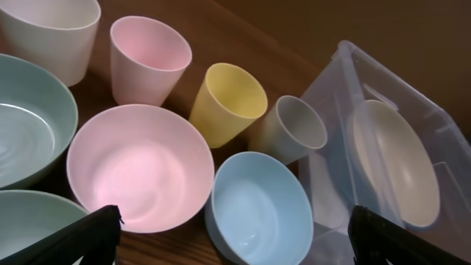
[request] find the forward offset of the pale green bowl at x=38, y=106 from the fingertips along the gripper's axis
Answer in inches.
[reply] Still 5.5 inches.
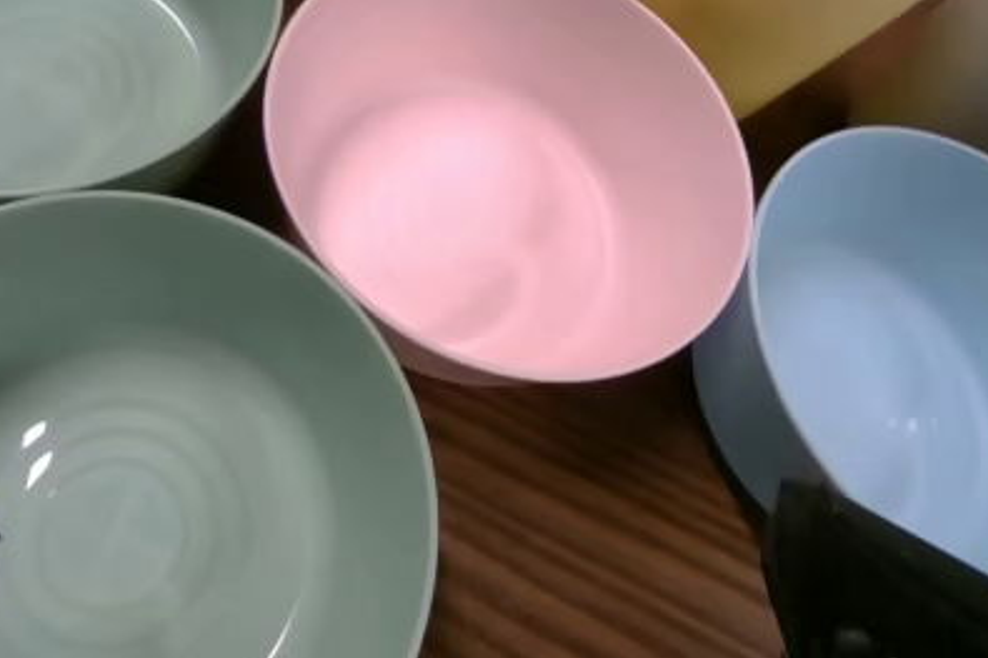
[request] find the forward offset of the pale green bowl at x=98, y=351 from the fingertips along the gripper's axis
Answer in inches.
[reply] Still 3.4 inches.
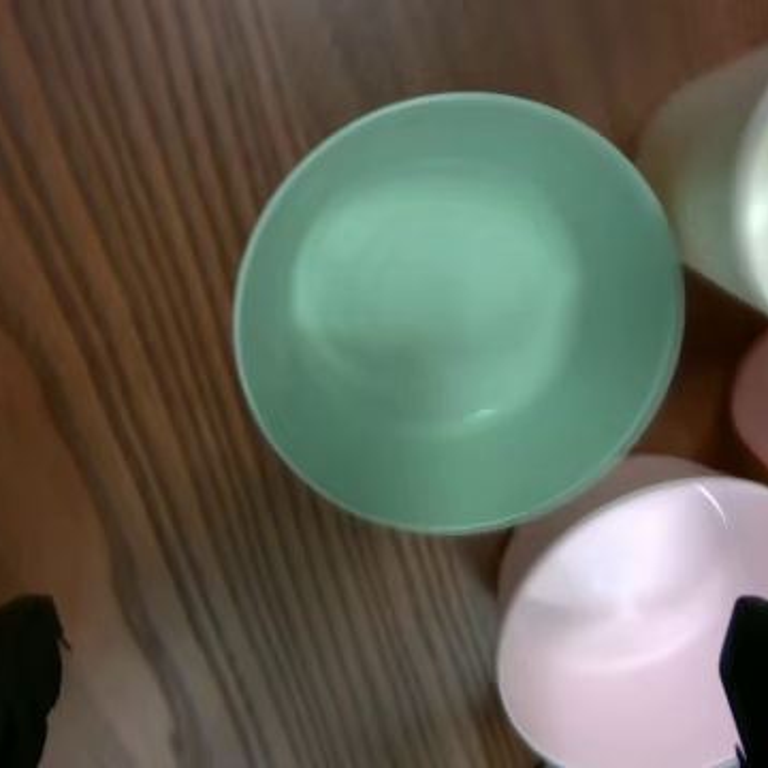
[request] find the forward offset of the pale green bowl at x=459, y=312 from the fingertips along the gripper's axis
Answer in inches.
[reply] Still 6.0 inches.
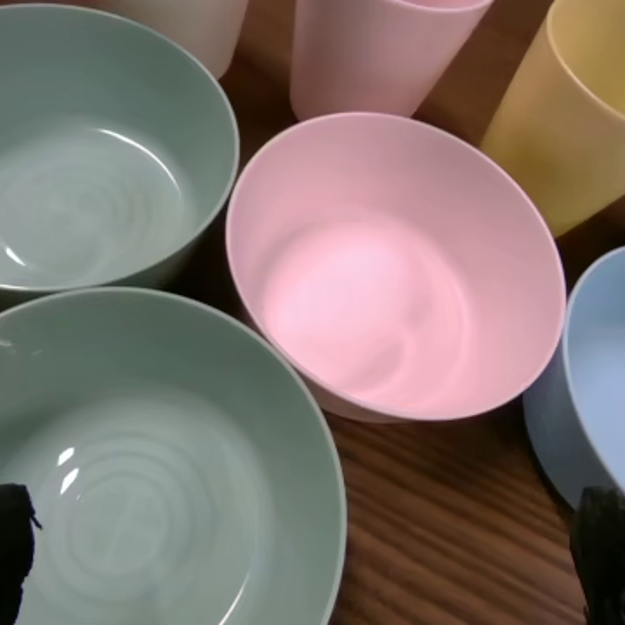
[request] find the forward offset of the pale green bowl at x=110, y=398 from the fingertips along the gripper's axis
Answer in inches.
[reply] Still 3.4 inches.
